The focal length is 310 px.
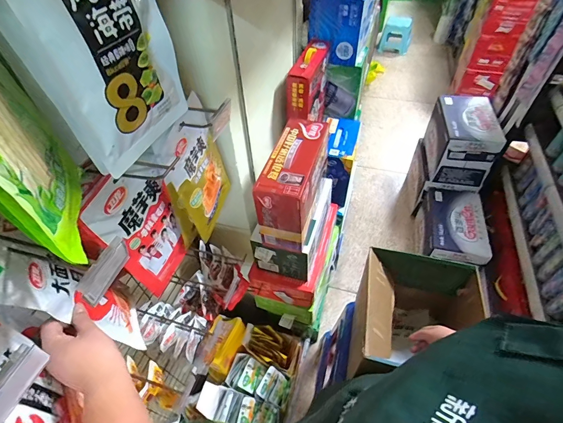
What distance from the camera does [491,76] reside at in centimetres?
227.0

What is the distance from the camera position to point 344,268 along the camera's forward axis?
1.57 metres

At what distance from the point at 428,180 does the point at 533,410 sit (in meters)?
1.60

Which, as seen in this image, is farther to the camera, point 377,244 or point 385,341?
point 377,244

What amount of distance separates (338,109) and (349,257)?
2.614 feet

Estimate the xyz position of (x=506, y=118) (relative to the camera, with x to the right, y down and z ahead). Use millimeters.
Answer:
(1099, -454, 1532)

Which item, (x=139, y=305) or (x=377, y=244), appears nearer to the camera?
(x=139, y=305)

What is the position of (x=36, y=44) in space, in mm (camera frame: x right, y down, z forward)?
(-212, -145, 272)

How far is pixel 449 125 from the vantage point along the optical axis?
1537 millimetres

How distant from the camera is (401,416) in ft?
0.83

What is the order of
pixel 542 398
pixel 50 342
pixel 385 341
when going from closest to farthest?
pixel 542 398 → pixel 50 342 → pixel 385 341

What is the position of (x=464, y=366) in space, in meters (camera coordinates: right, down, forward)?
(0.161, 0.136, 0.276)

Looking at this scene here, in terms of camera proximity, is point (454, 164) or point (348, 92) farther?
point (454, 164)

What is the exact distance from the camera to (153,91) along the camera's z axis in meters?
0.39

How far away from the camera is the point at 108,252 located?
311 mm

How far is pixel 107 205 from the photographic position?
434 millimetres

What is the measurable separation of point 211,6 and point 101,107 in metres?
0.31

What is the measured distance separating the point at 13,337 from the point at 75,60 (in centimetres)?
30.3

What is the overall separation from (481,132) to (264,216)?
4.229 ft

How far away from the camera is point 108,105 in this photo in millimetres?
339

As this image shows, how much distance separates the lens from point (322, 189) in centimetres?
91.2

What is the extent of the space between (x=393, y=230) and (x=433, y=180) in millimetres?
353

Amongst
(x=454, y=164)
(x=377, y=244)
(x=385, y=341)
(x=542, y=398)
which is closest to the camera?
(x=542, y=398)
